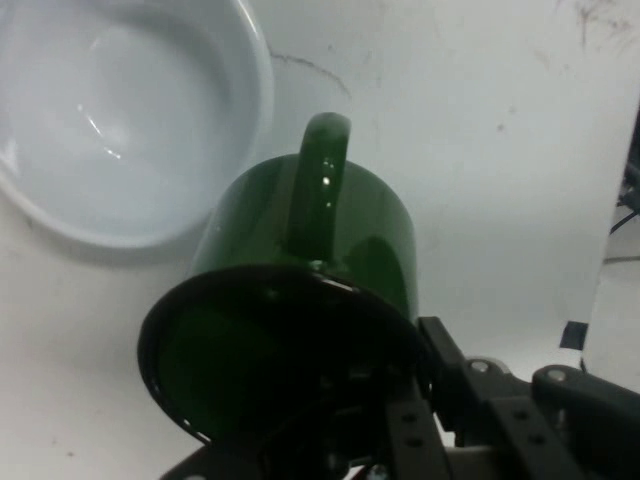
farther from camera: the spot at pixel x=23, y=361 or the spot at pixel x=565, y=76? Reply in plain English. the spot at pixel x=23, y=361
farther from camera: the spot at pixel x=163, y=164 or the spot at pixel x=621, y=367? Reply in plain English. the spot at pixel x=621, y=367
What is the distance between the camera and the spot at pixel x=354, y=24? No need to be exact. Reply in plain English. 334 mm, roughly.
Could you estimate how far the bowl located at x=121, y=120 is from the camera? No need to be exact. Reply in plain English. 348 mm from the camera.
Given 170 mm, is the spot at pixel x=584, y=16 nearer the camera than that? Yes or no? No.
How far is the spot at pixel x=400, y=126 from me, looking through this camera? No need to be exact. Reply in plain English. That's 346 mm.
